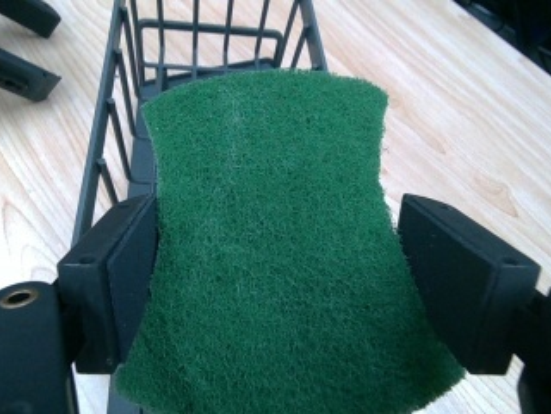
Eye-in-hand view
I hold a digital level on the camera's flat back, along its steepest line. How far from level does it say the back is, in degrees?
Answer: 31
